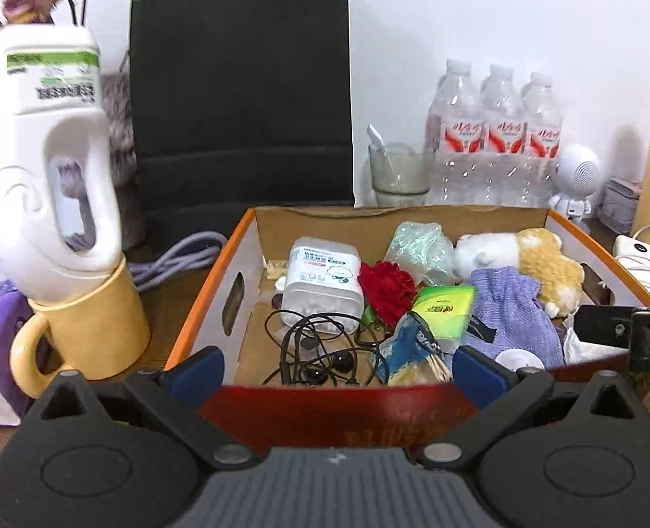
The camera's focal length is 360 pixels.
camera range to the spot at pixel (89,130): 22.2 cm
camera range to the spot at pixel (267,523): 4.2 cm
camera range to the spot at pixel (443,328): 24.7 cm
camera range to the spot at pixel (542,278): 27.5 cm
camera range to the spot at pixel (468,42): 38.4 cm
